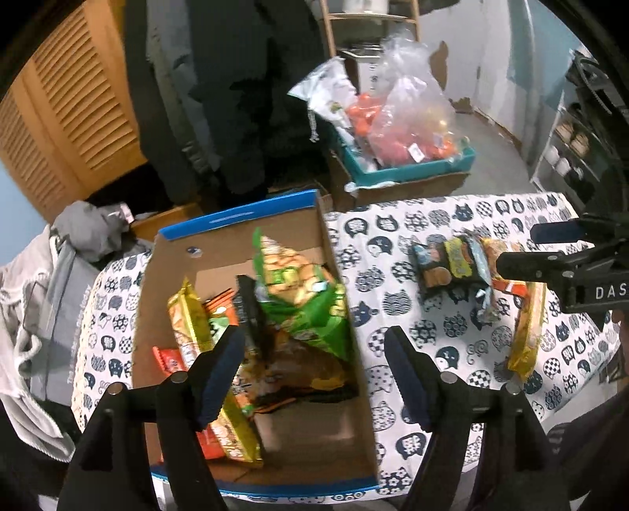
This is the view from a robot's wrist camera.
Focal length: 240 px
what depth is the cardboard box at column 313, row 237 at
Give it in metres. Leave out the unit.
0.346
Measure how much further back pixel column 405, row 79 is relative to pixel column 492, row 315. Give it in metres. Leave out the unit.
0.110
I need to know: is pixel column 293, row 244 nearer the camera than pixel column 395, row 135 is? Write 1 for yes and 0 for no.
1
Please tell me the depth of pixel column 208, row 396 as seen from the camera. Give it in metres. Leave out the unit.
0.069
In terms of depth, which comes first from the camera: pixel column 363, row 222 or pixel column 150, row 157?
pixel column 363, row 222
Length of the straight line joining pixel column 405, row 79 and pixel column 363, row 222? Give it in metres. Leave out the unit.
0.342
